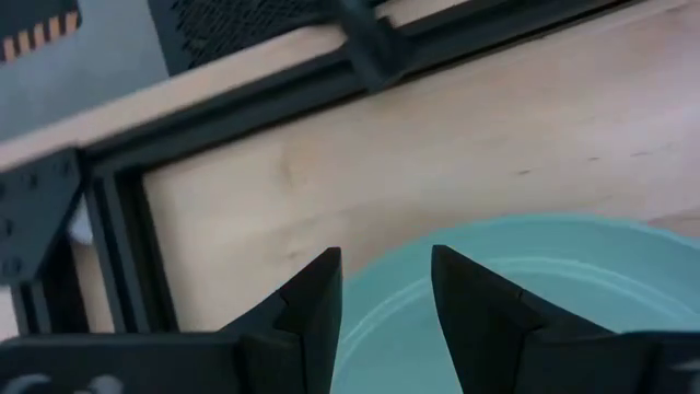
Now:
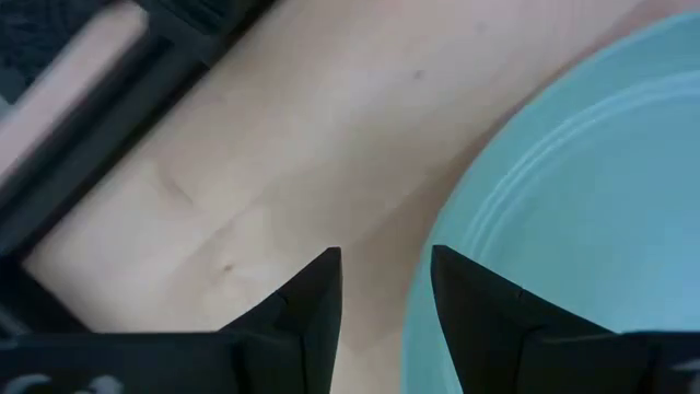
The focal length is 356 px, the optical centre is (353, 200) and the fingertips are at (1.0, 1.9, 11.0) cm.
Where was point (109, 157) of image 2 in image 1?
[253, 128]
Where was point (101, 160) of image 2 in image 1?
[246, 127]
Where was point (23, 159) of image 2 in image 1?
[193, 103]
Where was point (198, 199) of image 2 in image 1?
[298, 190]
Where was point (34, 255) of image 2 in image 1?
[154, 175]
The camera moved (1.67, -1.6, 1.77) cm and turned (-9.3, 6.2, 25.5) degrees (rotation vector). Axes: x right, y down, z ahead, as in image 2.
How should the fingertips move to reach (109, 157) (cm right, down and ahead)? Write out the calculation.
Match in image 1: (253, 128)
Lens distortion: small
Corrected for the turn = (253, 128) rotated by (9.3, -6.2, -25.5) degrees = (170, 127)
Disparity in x = 170 − 109 = 61 px
Pixels from centre = 170 − 353 = -183 px
Depth = (focal length × move right − pixels from centre × move ahead) ÷ disparity = (356 × 1.67 − (-183) × 1.77) ÷ 61 = (594.52 − (-323.91)) ÷ 61 = 918.43 ÷ 61 = 15.1 cm
Right of the camera ≈ -10.5 cm
Down from the camera ≈ -1.9 cm
Offset = (right, down, depth) − fingertips = (-10.5, -1.9, 15.1) − (1.0, 1.9, 11.0) = (-11.5, -3.8, 4.1) cm
Between the fingers? no
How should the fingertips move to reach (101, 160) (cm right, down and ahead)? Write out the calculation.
Match in image 1: (246, 127)
Lens distortion: small
Corrected for the turn = (246, 127) rotated by (9.3, -6.2, -25.5) degrees = (162, 129)
Disparity in x = 162 − 101 = 61 px
Pixels from centre = 162 − 353 = -191 px
Depth = (focal length × move right − pixels from centre × move ahead) ÷ disparity = (356 × 1.67 − (-191) × 1.77) ÷ 61 = (594.52 − (-338.07)) ÷ 61 = 932.59 ÷ 61 = 15.3 cm
Right of the camera ≈ -11.0 cm
Down from the camera ≈ -1.8 cm
Offset = (right, down, depth) − fingertips = (-11.0, -1.8, 15.3) − (1.0, 1.9, 11.0) = (-12.0, -3.7, 4.3) cm
Between the fingers? no
